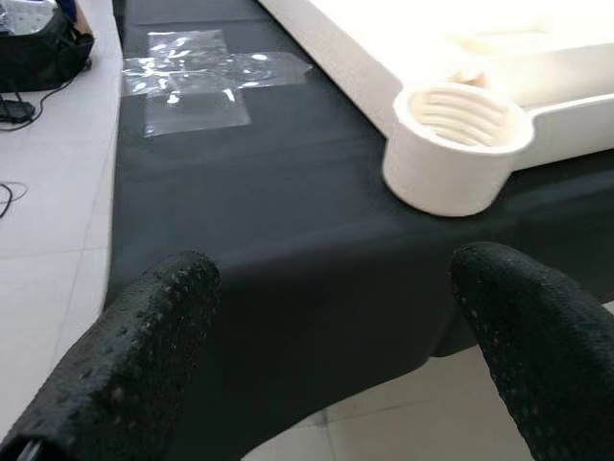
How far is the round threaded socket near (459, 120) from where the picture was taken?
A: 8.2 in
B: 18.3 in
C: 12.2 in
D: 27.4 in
A: 8.2 in

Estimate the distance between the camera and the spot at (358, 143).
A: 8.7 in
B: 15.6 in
A: 8.7 in

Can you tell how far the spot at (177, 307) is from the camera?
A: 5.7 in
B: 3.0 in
B: 3.0 in

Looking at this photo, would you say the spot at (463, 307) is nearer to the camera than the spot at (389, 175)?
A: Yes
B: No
A: Yes

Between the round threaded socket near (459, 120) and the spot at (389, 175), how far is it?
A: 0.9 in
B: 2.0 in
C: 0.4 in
B: 2.0 in

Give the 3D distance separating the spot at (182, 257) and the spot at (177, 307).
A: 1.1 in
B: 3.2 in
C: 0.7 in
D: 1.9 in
C: 0.7 in

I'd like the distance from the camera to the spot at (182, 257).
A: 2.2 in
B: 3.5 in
B: 3.5 in

